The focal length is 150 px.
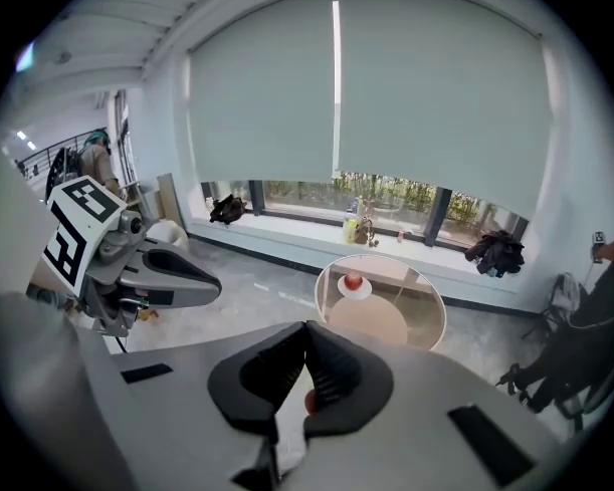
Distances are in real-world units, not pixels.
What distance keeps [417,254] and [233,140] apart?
6.636ft

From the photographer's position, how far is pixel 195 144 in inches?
57.97

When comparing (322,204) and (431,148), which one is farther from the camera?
(322,204)

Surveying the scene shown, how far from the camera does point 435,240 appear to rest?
1.12 metres

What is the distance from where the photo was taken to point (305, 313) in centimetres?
114.9

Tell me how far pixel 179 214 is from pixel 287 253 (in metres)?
1.95

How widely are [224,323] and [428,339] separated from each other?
129.9cm

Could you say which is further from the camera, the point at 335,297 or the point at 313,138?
the point at 313,138

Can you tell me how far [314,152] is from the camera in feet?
3.65

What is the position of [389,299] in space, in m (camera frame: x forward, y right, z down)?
(0.739, 0.446, 0.293)

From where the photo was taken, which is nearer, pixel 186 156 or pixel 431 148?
pixel 431 148

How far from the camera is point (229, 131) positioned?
4.102 ft

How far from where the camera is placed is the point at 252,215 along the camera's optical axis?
1.72 metres

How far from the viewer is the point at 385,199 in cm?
127.9

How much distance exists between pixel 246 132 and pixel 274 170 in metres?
0.49

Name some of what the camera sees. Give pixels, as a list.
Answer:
- window ledge (302, 240)

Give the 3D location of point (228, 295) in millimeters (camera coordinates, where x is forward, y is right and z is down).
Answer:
(1262, -718, 461)

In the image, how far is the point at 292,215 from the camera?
61.99 inches
